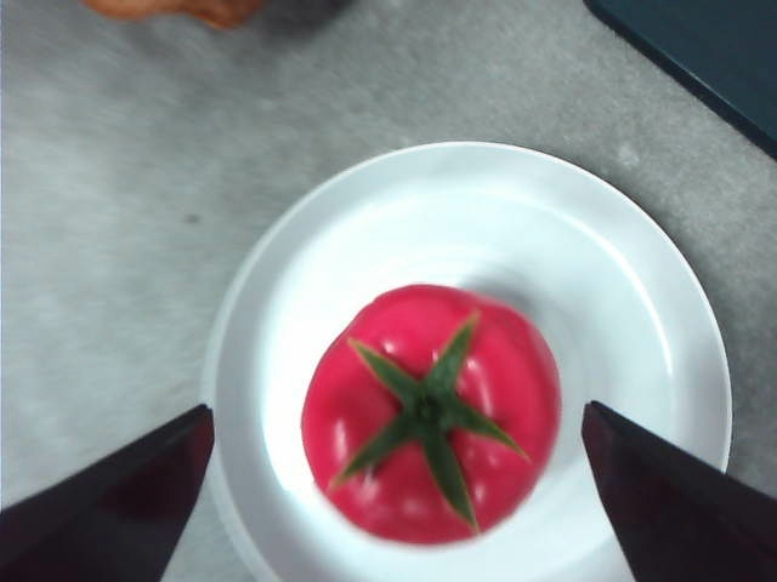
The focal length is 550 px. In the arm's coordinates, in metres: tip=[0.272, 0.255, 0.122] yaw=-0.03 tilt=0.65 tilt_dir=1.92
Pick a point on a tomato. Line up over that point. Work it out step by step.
Tomato: at (434, 412)
Spot straight below the gripper: (425, 420)
Gap right in the image ≈ 0.002 m
Gap up in the image ≈ 0.002 m
Image right, in the arm's axes = (cos(yaw), sin(yaw)) = (cos(-0.03), sin(-0.03)) = (1.000, -0.030)
Image up, in the arm's axes = (-sin(yaw), cos(yaw)) = (0.030, 1.000)
Move = gap right × image right + gap up × image up = 0.002 × (1.000, -0.030) + 0.002 × (0.030, 1.000) = (0.002, 0.002) m
Target = tip + move = (0.272, 0.255) + (0.002, 0.002) = (0.274, 0.257) m
Length of the move = √(0.002² + 0.002²) = 0.003 m
Lined up before moving (within 0.02 m)? 0.003 < 0.02, so yes
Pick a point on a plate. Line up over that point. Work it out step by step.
Plate: at (290, 315)
Spot straight below the gripper: (425, 420)
Gap right in the image ≈ -0.070 m
Gap up in the image ≈ 0.041 m
Image right, in the arm's axes = (cos(yaw), sin(yaw)) = (cos(-0.03), sin(-0.03)) = (1.000, -0.030)
Image up, in the arm's axes = (-sin(yaw), cos(yaw)) = (0.030, 1.000)
Move = gap right × image right + gap up × image up = -0.070 × (1.000, -0.030) + 0.041 × (0.030, 1.000) = (-0.069, 0.043) m
Target = tip + move = (0.272, 0.255) + (-0.069, 0.043) = (0.203, 0.298) m
Length of the move = √((-0.069)² + 0.043²) = 0.081 m
Lined up before moving (within 0.02 m)? 0.081 ≥ 0.02, so no
